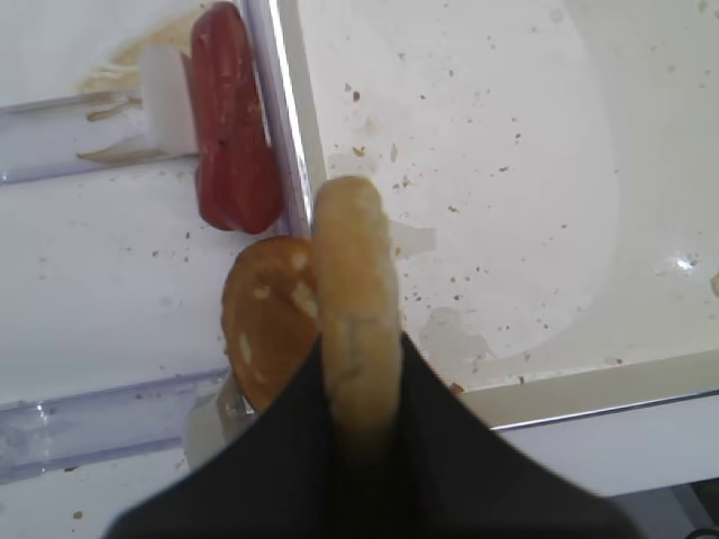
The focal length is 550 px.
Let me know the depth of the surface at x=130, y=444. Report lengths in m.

About 0.273 metres.

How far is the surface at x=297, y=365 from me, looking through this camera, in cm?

About 22.2 centimetres.

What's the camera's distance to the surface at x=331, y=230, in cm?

About 9.7 centimetres.

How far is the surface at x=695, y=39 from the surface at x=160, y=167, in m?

About 0.256 metres.

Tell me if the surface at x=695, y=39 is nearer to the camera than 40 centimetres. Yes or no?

Yes.

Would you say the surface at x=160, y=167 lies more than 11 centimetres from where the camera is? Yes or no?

Yes.

